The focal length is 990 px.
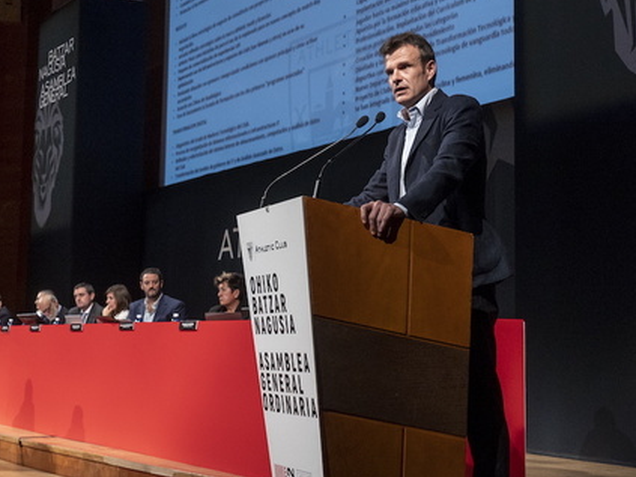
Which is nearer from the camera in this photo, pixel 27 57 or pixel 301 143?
pixel 301 143

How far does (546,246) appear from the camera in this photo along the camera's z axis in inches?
191

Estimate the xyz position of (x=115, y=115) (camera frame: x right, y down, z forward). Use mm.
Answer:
(-1821, -1109, 8746)

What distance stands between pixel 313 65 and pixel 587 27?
224 centimetres

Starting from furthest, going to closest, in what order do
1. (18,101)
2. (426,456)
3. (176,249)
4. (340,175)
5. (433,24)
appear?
(18,101) > (176,249) > (340,175) > (433,24) > (426,456)

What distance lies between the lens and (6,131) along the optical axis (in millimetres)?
11461

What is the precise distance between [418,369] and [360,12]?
4.51m

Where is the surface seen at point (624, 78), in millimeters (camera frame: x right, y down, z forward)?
(1358, -709, 4530)

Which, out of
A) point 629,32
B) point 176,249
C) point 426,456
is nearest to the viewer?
point 426,456

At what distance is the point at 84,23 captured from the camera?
8.60 m

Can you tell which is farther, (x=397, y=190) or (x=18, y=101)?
(x=18, y=101)

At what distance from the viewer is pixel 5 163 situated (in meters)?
11.4

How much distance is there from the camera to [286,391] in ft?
6.16

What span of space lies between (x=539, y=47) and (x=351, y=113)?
5.05 feet

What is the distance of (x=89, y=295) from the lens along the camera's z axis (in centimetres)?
651

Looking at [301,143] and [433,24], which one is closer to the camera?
[433,24]

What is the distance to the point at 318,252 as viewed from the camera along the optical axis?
5.83ft

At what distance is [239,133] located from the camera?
741 centimetres

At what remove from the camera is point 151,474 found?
13.6 ft

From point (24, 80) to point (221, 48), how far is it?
4.67 m

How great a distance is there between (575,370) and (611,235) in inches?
25.3

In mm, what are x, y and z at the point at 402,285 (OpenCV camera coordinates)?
(159, 89, 1905)

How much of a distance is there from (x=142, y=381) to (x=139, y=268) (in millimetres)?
4626
